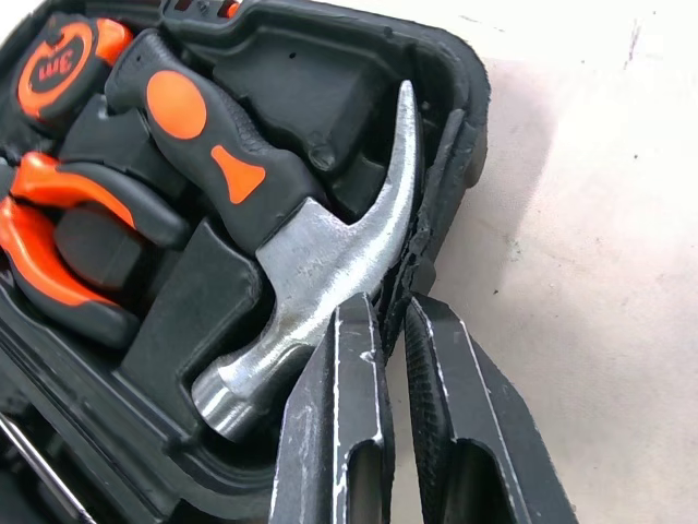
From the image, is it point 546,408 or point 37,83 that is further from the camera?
point 37,83

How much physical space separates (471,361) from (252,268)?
0.06 metres

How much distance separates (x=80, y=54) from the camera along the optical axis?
0.556 ft

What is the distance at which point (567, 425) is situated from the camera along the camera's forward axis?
10.4 cm

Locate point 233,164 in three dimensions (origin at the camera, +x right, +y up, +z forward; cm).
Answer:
(-2.9, 2.6, 11.6)

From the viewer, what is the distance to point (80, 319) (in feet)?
0.43

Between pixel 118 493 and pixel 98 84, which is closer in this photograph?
pixel 118 493

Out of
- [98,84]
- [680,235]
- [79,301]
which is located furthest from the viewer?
[98,84]

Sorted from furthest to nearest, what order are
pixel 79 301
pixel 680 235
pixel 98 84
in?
pixel 98 84 > pixel 79 301 > pixel 680 235

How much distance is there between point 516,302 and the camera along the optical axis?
0.376 feet

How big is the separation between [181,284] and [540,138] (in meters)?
0.11

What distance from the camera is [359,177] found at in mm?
115

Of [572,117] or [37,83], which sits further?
[37,83]

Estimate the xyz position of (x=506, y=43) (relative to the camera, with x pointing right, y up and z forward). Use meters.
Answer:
(0.051, 0.068, 0.134)

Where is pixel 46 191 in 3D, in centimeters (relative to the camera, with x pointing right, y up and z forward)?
(-10.3, 2.4, 14.9)

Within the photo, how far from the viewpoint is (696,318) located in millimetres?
99

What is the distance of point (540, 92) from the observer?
126mm

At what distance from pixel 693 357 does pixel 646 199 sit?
4.0 centimetres

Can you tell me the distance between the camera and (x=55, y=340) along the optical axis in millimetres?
133

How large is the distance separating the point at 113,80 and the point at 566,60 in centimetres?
14.8

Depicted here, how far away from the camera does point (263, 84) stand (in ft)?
0.41

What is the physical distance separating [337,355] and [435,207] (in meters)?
0.04

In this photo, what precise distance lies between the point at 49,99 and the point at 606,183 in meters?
0.20
